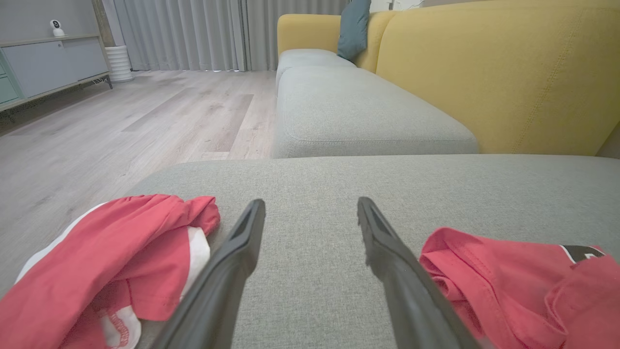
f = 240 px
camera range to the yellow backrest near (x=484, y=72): 67.3 centimetres
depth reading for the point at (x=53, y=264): 18.2 centimetres
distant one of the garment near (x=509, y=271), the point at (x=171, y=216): the point at (x=171, y=216)
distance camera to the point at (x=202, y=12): 297.6 centimetres
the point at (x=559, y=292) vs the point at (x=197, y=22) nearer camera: the point at (x=559, y=292)
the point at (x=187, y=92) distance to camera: 229.3 centimetres
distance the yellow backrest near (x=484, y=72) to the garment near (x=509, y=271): 73.2 centimetres
